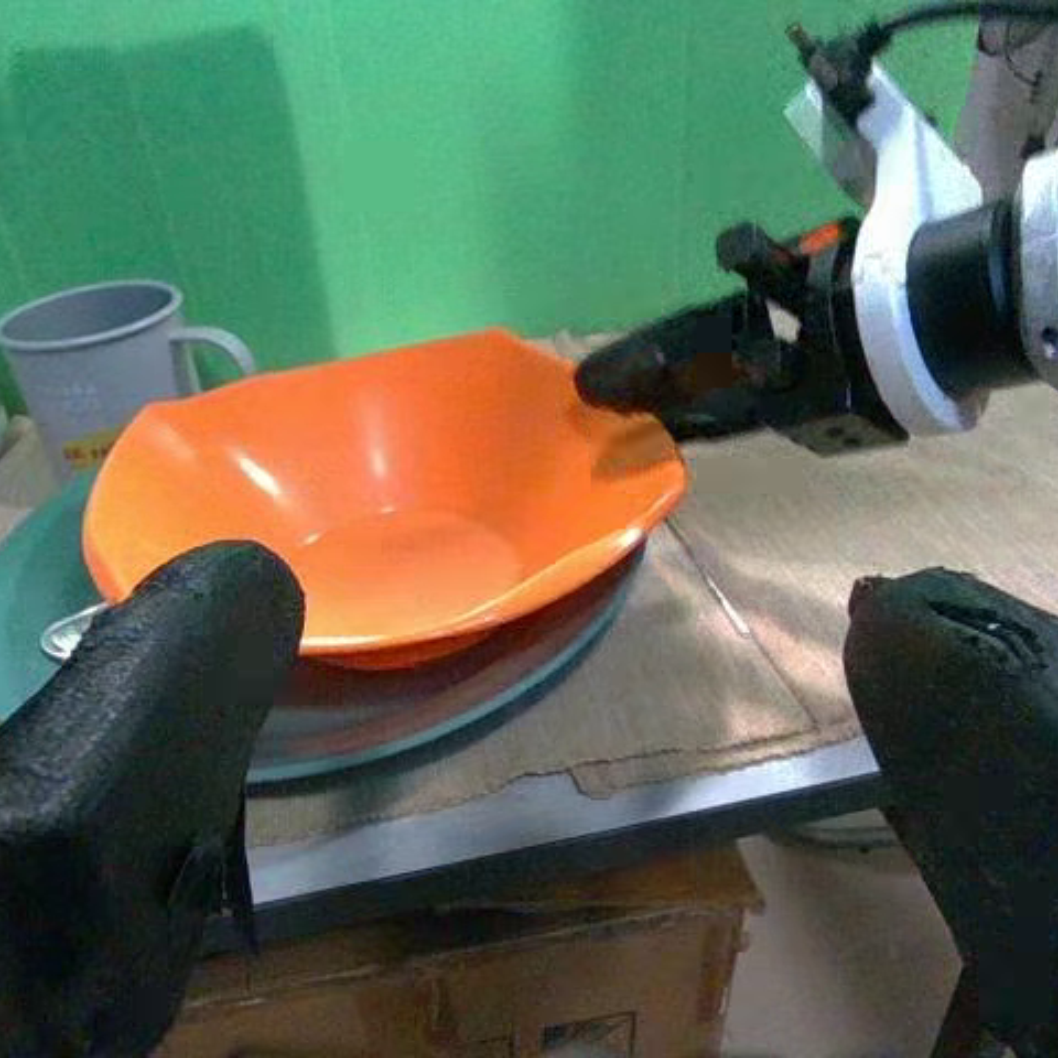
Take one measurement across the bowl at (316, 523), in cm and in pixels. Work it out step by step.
Actual size: about 18.1 cm
Edges: (89, 568), (677, 453)
Apparent size = sqrt((677 - 89)^2 + (568 - 453)^2) = 599 px
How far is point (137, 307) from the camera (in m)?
0.440
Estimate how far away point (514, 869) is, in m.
0.246
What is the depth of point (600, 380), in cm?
28.8
